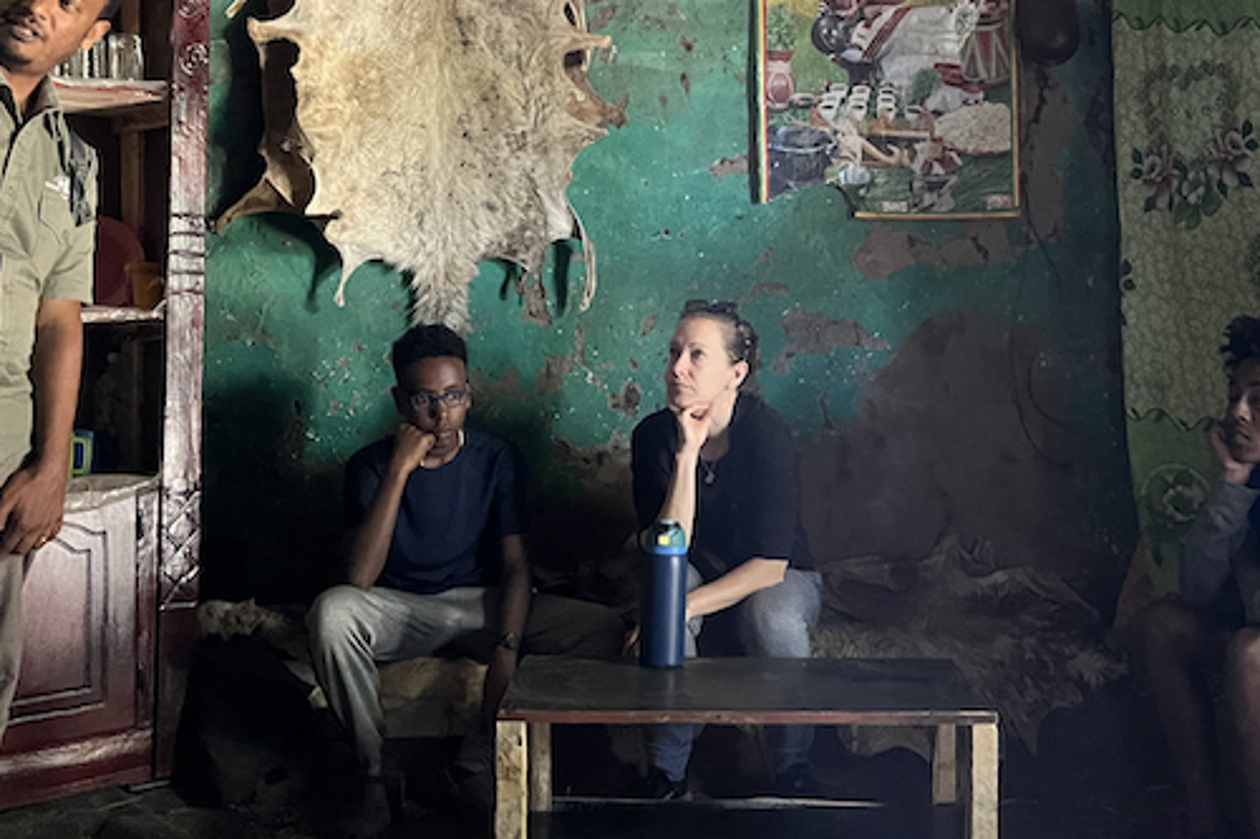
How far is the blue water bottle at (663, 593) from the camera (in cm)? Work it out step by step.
Edge pixels: (666, 519), (661, 668)
Physical span: about 31.9 cm
Span in pixels = sqrt((666 - 661)^2 + (668 - 519)^2) = 149 px
Focal length: about 1410 px
Depth = focal length * physical span / span in pixels = 1410 * 31.9 / 149 = 301.9 cm
